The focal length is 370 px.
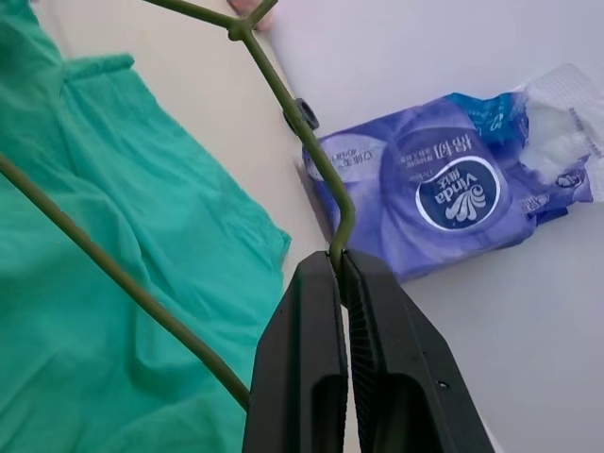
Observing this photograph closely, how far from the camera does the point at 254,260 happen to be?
0.342 meters

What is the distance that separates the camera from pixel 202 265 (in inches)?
10.56

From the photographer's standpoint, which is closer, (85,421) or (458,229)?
(85,421)

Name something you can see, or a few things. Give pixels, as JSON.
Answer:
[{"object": "wire hanger", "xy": [284, 99]}]

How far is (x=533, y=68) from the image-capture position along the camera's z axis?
579mm

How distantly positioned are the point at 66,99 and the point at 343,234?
22.8 cm

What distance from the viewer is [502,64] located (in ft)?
1.964

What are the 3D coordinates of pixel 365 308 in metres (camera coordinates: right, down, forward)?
(0.013, 0.016, 0.073)

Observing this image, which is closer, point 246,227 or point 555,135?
point 246,227

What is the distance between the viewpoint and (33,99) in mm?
215

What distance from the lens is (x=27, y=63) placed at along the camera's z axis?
223 mm

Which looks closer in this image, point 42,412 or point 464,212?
point 42,412

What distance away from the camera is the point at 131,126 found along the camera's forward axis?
0.278 m

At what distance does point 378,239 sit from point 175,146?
0.960ft

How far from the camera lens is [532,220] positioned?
53.0 cm

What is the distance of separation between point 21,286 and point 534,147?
2.089ft

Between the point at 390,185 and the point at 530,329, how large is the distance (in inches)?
12.21

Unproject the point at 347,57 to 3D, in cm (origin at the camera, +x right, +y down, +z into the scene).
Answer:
(9.6, -33.1, 71.7)
